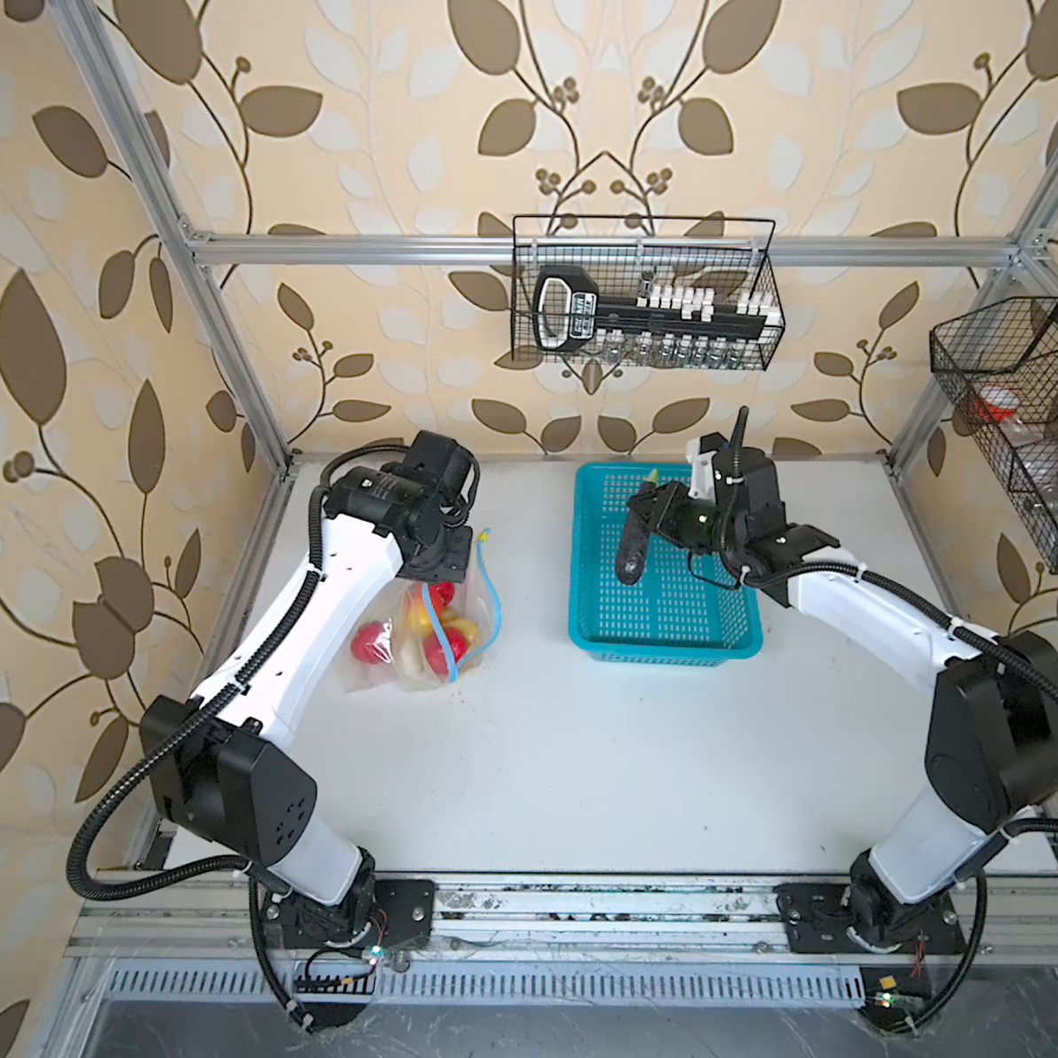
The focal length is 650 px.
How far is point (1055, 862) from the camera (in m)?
0.790
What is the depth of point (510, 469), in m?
1.212
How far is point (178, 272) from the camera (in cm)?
94.4
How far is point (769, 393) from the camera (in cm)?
115.2
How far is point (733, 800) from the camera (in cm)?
83.9
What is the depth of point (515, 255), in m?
0.916
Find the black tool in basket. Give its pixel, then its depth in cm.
(566, 300), 83.5 cm
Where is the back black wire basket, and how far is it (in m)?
(636, 290), 0.812 m
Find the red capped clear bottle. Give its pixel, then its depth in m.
(995, 405), 0.821 m
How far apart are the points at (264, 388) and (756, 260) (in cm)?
84.2
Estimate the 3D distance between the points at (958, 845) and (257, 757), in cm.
55.1
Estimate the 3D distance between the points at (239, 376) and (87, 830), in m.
0.890
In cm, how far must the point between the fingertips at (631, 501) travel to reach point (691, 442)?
11.4
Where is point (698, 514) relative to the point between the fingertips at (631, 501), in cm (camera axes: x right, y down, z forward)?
6.3, 2.0, -11.9
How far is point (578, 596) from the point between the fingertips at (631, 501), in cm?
15.4
